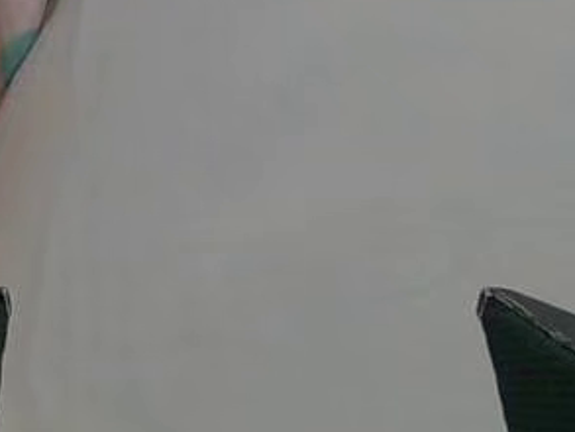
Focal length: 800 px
<question>Need to know if the spot at x=291, y=203 is further from the camera than the spot at x=389, y=281. Reply YES or NO.</question>
<answer>YES</answer>
<question>Let me know the depth of the spot at x=279, y=354. (in cm) Use a full sentence.</question>
<answer>The spot at x=279, y=354 lies at roughly 23.5 cm from the camera.</answer>
<question>What is the depth value of the spot at x=189, y=342 in cm? Use a full sentence.</question>
<answer>From where the picture was taken, the spot at x=189, y=342 is about 25.3 cm away.</answer>
<question>Could you figure out which of the spot at x=132, y=427 and the spot at x=415, y=4 is farther away? Use a full sentence.</question>
<answer>When the spot at x=132, y=427 and the spot at x=415, y=4 are compared by camera distance, the farther is the spot at x=415, y=4.</answer>
<question>i need the depth for the spot at x=50, y=427
(in cm) Use a full sentence.</question>
<answer>From where the picture was taken, the spot at x=50, y=427 is about 25.2 cm away.</answer>
